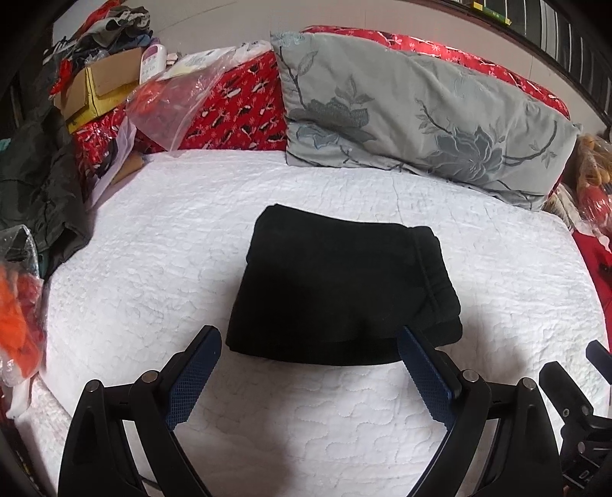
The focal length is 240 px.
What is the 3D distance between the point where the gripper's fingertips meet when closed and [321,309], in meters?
0.057

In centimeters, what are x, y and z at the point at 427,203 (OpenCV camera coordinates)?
(19.0, -9.2, 34.2)

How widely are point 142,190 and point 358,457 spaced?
1.889 feet

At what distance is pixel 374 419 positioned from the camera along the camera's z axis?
0.167m

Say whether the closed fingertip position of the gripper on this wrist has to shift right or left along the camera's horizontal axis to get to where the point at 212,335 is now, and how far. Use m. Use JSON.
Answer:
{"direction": "left", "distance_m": 0.046}

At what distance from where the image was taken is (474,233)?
0.305 meters

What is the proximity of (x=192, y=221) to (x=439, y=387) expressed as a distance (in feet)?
1.164

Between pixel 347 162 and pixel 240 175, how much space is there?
0.664 ft

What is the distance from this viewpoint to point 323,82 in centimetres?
30.7

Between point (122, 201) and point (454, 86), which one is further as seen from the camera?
point (122, 201)

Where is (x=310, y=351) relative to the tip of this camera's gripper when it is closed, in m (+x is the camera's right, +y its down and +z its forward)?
(0.001, 0.036, 0.044)

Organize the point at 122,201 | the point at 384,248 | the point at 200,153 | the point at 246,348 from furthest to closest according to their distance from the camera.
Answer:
the point at 200,153
the point at 122,201
the point at 384,248
the point at 246,348

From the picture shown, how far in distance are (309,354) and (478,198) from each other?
435 millimetres

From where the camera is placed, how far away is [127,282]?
0.821 ft

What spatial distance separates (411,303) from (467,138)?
13.61 inches

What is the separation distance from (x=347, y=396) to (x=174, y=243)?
0.288 m

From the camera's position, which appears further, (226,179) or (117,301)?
(226,179)

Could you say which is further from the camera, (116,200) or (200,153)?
(200,153)

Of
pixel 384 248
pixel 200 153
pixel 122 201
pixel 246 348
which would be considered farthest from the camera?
pixel 200 153

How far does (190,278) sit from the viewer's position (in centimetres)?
25.7

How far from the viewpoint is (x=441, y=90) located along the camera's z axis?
0.268 m

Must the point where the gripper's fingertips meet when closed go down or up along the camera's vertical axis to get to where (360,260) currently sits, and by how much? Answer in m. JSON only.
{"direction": "up", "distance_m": 0.035}

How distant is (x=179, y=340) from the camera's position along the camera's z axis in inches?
8.18

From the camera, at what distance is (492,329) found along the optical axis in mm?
210

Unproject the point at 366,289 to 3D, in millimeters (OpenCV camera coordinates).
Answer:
(47, 24, 194)

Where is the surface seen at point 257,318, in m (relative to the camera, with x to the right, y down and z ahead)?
(-0.043, 0.047, 0.187)

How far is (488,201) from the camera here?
1.208 ft
